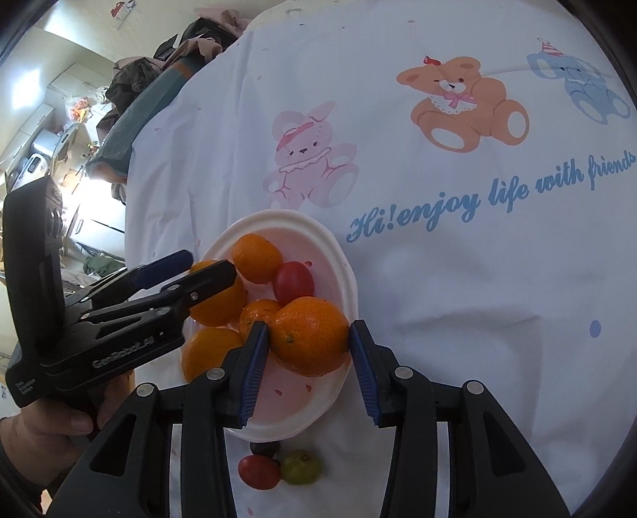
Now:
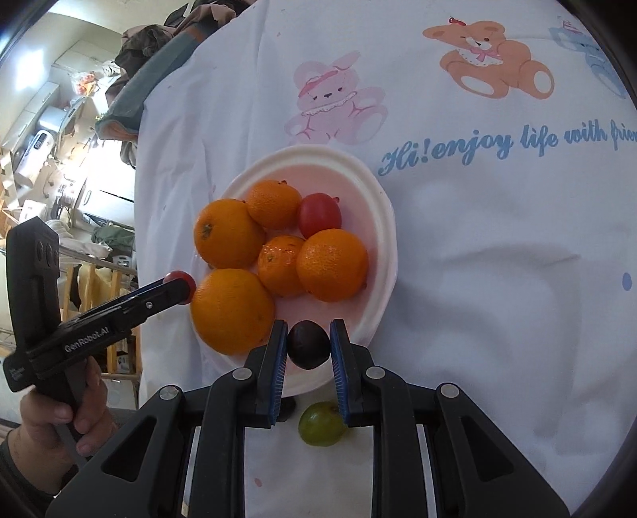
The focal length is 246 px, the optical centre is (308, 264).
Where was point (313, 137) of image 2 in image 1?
[288, 196]
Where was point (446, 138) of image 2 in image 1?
[412, 203]
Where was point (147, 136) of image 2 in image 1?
[135, 181]
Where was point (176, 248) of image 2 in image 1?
hidden
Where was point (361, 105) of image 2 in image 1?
[334, 164]
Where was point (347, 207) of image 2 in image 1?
[318, 273]
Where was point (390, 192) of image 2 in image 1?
[357, 259]
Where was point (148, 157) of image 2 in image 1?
[137, 202]
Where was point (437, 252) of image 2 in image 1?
[399, 318]
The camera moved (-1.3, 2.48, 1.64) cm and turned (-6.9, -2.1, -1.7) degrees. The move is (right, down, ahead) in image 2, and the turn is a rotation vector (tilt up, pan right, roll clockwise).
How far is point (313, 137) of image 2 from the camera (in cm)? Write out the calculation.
In image 1: (288, 196)
Lens distortion: too large to triangulate
Depth by eye ≈ 20.8 cm
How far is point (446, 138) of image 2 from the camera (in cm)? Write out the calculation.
In image 1: (412, 203)
Lens distortion: too large to triangulate
Depth by eye ≈ 12.8 cm
